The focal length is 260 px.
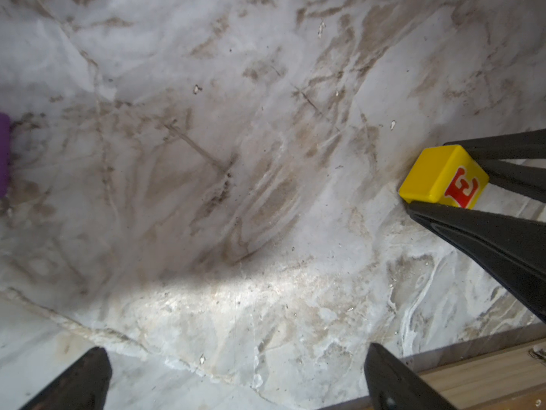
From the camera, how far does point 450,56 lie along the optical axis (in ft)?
0.502

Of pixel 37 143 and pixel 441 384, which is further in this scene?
pixel 441 384

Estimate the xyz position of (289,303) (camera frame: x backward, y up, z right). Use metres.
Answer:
(-0.144, -0.051, 0.008)

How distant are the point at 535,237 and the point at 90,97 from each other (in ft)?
0.570

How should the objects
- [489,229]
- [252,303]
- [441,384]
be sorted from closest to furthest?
1. [489,229]
2. [252,303]
3. [441,384]

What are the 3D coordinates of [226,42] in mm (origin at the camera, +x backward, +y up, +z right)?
(-111, 65, -21)

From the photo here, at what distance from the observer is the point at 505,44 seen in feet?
0.538

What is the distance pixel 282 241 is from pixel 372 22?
10.8 centimetres

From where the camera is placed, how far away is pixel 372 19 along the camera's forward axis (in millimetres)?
134

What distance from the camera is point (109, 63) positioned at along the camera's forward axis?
96 millimetres

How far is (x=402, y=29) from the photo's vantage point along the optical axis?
5.52 inches

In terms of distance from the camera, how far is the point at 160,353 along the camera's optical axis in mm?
122

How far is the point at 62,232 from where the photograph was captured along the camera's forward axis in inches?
3.89

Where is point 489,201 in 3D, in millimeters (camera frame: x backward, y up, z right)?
(-182, 2, 132)

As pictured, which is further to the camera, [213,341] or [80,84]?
[213,341]

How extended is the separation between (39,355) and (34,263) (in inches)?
1.65

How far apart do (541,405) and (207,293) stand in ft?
0.718

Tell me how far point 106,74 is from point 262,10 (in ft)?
0.232

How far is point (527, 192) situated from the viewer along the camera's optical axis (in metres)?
0.149

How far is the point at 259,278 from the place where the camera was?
135 mm

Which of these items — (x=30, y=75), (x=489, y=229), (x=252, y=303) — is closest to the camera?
(x=30, y=75)

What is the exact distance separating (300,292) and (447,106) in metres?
0.125

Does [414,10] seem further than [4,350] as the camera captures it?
Yes
